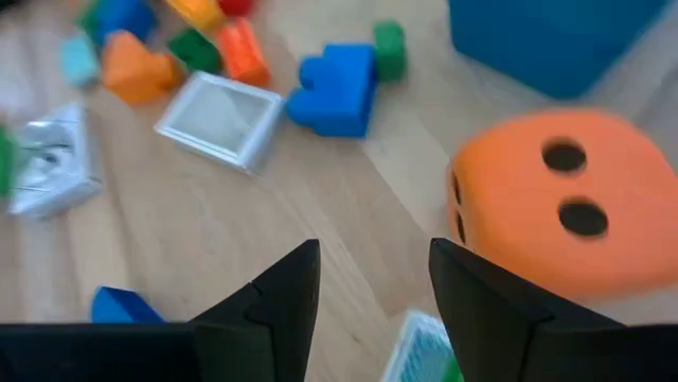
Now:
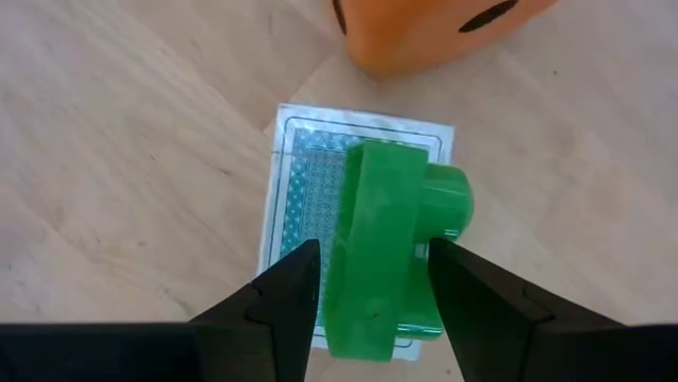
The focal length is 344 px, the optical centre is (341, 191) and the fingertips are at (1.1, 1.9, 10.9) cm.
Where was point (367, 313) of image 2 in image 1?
out of view
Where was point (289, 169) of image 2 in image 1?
[407, 357]
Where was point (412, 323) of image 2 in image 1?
out of view
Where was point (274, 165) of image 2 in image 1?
[396, 350]
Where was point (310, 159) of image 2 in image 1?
[423, 355]
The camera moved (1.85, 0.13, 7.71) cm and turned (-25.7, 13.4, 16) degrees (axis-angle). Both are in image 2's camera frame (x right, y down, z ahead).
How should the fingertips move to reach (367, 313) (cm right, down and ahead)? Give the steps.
Same point in image 1: out of view, so can't triangulate
Depth by eye ≈ 10.0 cm
Right of the camera = (x - centre x) · depth / focal length = (367 - 341) · 10.0 / 344 = 0.8 cm
Down from the camera = (y - centre y) · depth / focal length = (313 - 191) · 10.0 / 344 = 3.5 cm
From the fingertips = (right, down, depth) - fingertips = (0.8, 3.5, 10.0) - (1.1, 1.9, 10.9) = (-0.3, 1.6, -0.9) cm
Is that point where the fingertips would close? maybe
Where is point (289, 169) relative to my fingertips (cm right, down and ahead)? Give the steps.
Same point in image 1: (407, 357)
Lens distortion: small
Without the rotation = (407, 357) rotated by (25.7, -13.4, -16) degrees = (341, 180)
Parallax in x = 341 - 289 = 52 px
Pixels from centre = 341 - 341 = 0 px
Depth = (focal length · move right - pixels from centre · move ahead) / parallax = (344 · 1.85 - 0 · 7.71) / 52 = (636.4 - 0) / 52 = 636.4 / 52 = 12.2 cm
Right of the camera = (x - centre x) · depth / focal length = (289 - 341) · 12.2 / 344 = -1.8 cm
Down from the camera = (y - centre y) · depth / focal length = (169 - 191) · 12.2 / 344 = -0.8 cm
From the fingertips = (right, down, depth) - fingertips = (-1.8, -0.8, 12.2) - (1.1, 1.9, 10.9) = (-2.9, -2.7, 1.3) cm
Is that point where the fingertips would close? no
